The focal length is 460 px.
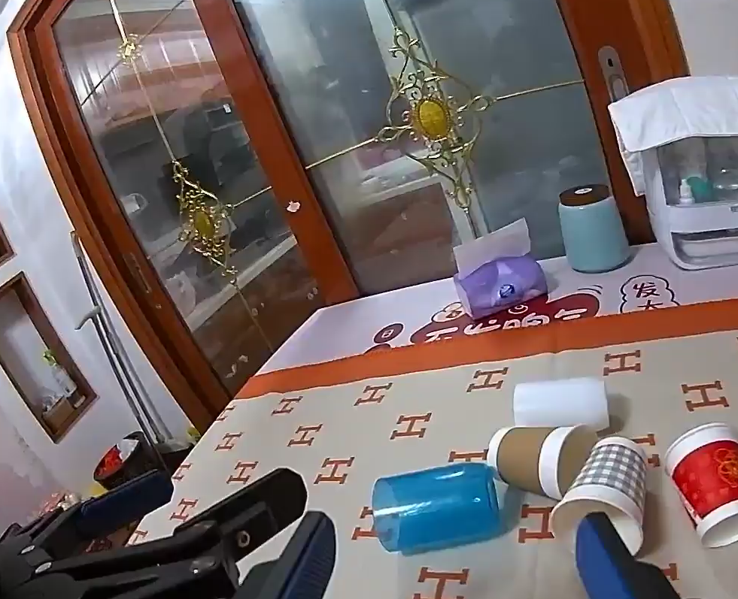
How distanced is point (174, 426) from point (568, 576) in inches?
64.53

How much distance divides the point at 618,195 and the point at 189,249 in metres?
1.117

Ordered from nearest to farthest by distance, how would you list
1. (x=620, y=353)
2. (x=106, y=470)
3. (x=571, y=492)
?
(x=571, y=492)
(x=620, y=353)
(x=106, y=470)

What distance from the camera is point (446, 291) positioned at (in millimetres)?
880

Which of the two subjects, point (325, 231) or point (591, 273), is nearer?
point (591, 273)

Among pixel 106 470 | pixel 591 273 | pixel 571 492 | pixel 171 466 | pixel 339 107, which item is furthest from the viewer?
pixel 171 466

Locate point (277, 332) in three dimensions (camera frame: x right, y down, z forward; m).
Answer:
(-0.265, 0.089, 1.325)

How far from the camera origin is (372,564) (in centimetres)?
37.2

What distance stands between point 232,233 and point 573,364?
0.956 metres

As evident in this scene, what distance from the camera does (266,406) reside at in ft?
2.489

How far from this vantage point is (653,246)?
0.715 meters

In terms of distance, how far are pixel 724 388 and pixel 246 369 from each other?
4.420ft

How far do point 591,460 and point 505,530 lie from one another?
0.101 meters

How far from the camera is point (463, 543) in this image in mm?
352

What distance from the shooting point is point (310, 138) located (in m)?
0.956

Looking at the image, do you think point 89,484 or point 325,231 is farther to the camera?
point 89,484

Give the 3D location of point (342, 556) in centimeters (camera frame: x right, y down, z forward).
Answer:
(-3.3, 24.4, 39.6)

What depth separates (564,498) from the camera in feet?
0.920

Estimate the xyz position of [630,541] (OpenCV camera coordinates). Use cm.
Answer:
(18.5, 16.9, 25.7)

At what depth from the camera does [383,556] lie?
37.5cm

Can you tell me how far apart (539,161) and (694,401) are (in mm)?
574

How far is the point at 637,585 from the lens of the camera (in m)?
0.067

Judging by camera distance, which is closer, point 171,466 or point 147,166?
point 147,166
